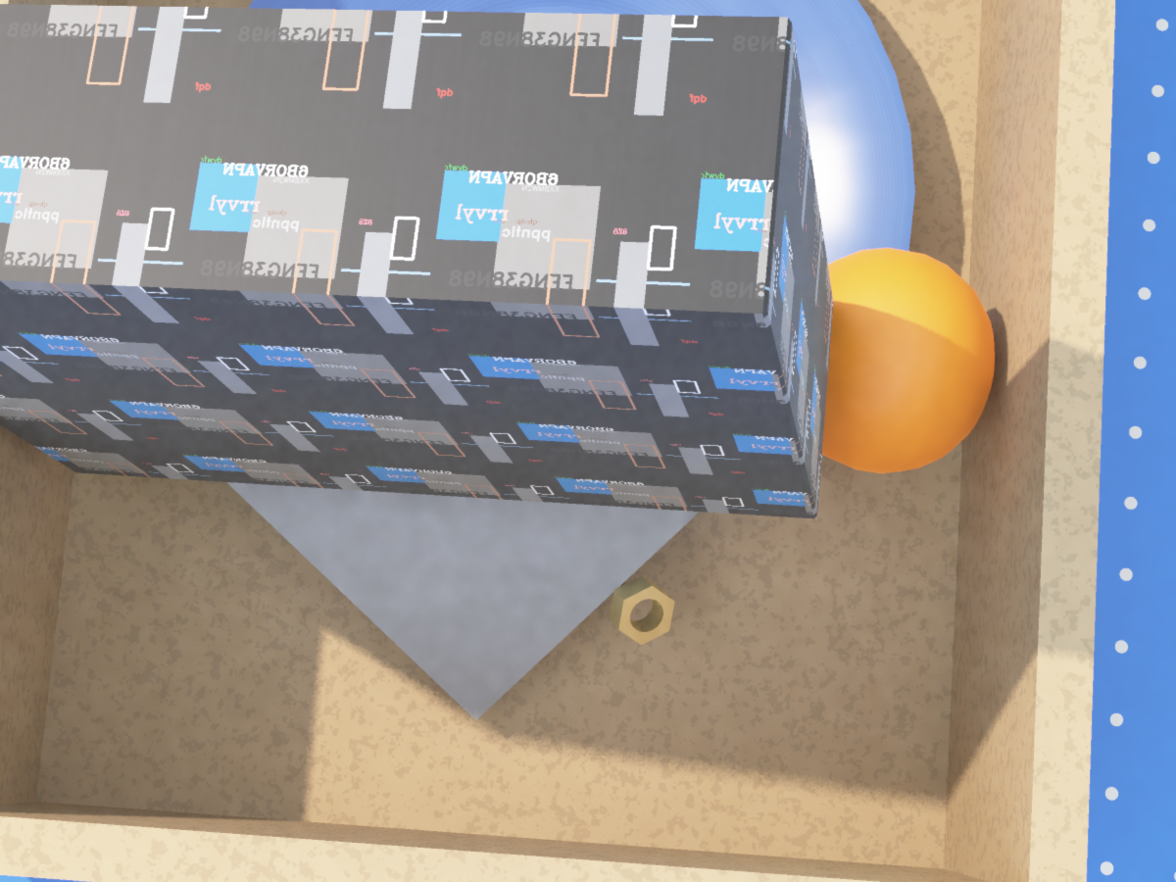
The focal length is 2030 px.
Query: Which is the closer of the two, the nut at (650, 622) or the box at (416, 253)?
[A] the nut [B] the box
Result: B
Query: The spot at pixel (899, 714) vs the spot at pixel (569, 226): is the first one nearer the camera?
[A] No [B] Yes
Result: A
Query: For this image, determine the depth of the spot at pixel (342, 795).
[A] 0.381 metres [B] 0.608 metres
Result: B
Query: What's the depth of the spot at pixel (990, 416) in this frame?
[A] 0.897 metres [B] 0.583 metres
Result: B
Query: I need to know if the spot at pixel (249, 866) is closer than 0.2 metres to the camera.
[A] No [B] Yes
Result: A
Query: For this image, determine the depth of the spot at pixel (21, 392).
[A] 0.495 metres [B] 0.315 metres
Result: A
Query: What distance is the spot at pixel (125, 162) from the camera at?
[A] 0.412 metres [B] 0.266 metres
Result: A
